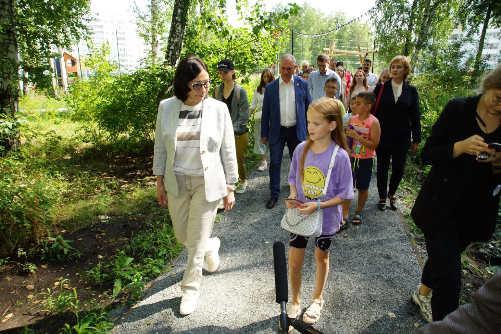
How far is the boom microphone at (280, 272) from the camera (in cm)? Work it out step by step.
Opposite edges: (278, 241), (282, 301)
True size parallel to the image plane ≈ 22.7 cm
Size in pixels = √((282 - 278)² + (301 - 241)²) = 60 px
Focal length ≈ 310 px
Distance = focal length × true size / size in pixels = 310 × 22.7 / 60 = 117.3 cm
